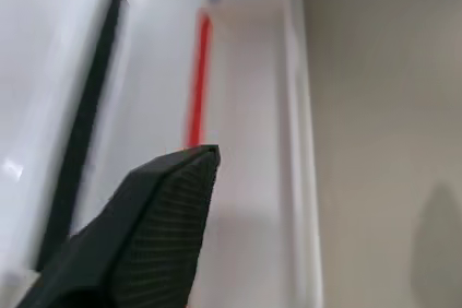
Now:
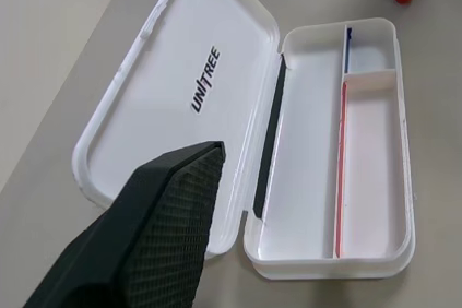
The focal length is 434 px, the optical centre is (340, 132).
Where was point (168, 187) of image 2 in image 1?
on the gripper
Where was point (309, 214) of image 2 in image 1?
hidden
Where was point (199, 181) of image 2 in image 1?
on the gripper
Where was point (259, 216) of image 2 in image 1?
hidden
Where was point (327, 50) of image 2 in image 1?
out of view
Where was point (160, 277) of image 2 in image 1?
on the gripper
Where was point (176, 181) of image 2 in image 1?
on the gripper
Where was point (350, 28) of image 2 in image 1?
out of view
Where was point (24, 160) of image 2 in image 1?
out of view
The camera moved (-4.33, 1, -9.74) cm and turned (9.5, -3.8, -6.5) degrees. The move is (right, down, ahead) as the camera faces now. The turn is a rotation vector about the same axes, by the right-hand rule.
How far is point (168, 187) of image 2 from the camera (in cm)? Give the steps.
Match in image 1: it moves with the camera, so can't triangulate
Depth by eye ≈ 7.2 cm
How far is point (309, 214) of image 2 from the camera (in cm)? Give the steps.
Match in image 1: hidden, so can't triangulate
Depth by eye ≈ 24.8 cm
